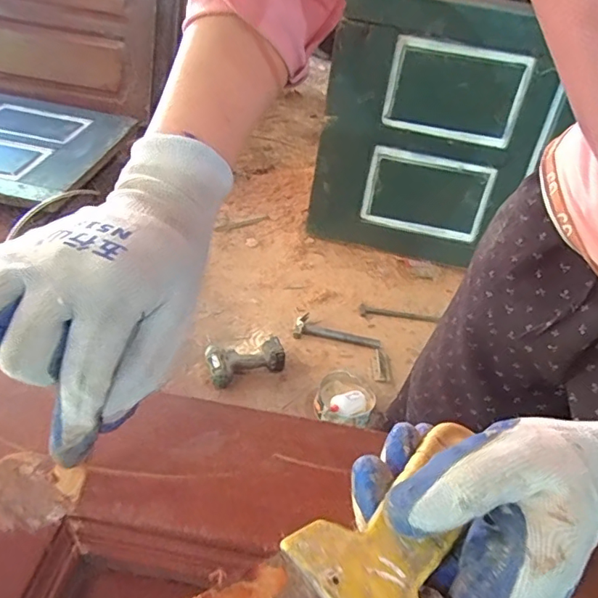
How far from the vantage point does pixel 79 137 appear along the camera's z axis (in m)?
2.111

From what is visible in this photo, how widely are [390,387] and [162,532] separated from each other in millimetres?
1143

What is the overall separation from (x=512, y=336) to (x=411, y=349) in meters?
0.995

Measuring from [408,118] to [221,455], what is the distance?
1553 millimetres

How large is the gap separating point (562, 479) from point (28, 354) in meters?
0.222

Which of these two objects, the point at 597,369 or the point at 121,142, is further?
the point at 121,142

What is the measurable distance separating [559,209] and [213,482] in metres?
0.392

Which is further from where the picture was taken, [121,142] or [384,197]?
[121,142]

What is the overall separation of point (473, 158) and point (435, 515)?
1.640 meters

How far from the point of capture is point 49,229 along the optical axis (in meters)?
0.230

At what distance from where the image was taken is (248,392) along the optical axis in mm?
1303

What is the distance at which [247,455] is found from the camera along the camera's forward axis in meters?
0.277

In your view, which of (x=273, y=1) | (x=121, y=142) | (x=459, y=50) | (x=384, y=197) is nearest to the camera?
(x=273, y=1)

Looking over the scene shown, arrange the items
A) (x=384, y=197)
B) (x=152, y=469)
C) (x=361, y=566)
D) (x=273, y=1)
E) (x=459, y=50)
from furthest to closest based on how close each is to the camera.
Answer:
(x=384, y=197)
(x=459, y=50)
(x=273, y=1)
(x=152, y=469)
(x=361, y=566)

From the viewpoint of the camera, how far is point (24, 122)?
214.7cm

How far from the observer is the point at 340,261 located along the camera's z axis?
1.813 m

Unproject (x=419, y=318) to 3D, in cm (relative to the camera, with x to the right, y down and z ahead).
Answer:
(39.3, 6.5, 160.7)

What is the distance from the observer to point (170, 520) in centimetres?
24.3

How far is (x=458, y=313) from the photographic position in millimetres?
569

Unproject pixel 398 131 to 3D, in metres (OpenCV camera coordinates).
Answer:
(0.331, -0.558, 1.639)

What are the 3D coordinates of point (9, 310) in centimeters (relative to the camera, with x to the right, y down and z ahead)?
(-12.2, 0.5, 20.7)

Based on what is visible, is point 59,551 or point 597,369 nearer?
point 59,551

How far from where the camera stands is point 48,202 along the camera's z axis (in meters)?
1.676
